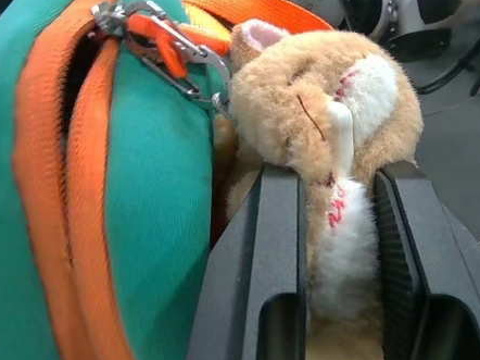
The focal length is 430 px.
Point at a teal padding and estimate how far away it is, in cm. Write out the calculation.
Position in the image: (159, 156)
Endpoints: (106, 221), (209, 225)
Apparent size = sqrt((209 - 106)^2 + (225 - 221)^2) = 103 px
Actual size ≈ 2.0 cm
Depth = focal length * actual size / apparent size = 430 * 2.0 / 103 = 8.3 cm
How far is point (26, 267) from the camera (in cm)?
8.2
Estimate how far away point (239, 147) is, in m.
0.096
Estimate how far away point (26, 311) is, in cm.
8.2
